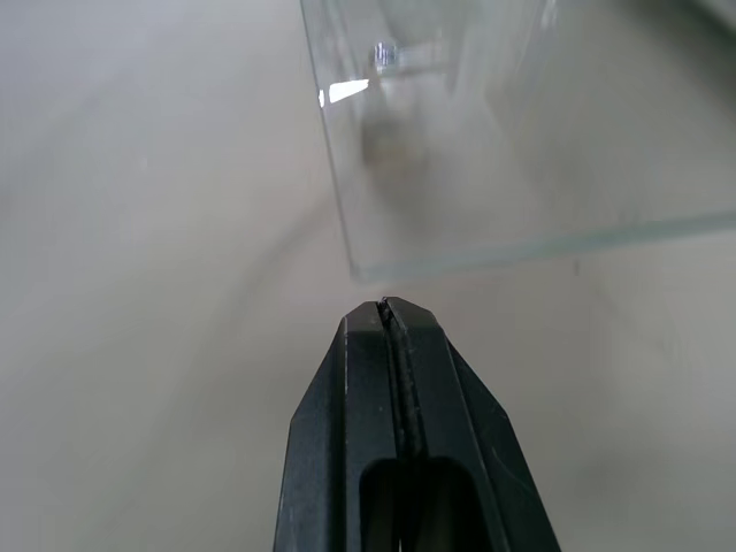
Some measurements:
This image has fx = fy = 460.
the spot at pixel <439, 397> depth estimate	6.4 cm.
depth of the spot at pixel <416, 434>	6.0 cm.
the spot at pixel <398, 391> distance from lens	6.7 cm.
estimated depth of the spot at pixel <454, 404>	6.3 cm.
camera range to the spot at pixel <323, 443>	6.1 cm.
